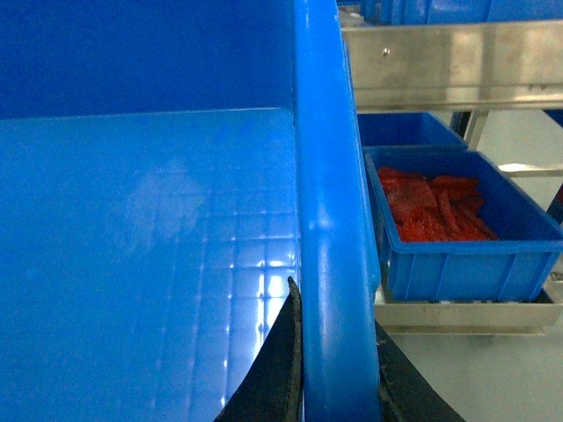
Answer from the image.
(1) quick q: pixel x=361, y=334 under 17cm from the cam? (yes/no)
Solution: Yes.
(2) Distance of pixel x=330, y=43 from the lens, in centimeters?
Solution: 11.3cm.
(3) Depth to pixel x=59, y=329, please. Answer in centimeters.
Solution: 23.4cm.
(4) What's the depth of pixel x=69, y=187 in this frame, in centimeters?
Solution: 28.5cm.
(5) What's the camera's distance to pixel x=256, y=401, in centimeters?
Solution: 6.2cm.
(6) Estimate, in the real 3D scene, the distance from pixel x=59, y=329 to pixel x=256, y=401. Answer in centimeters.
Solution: 23.0cm.
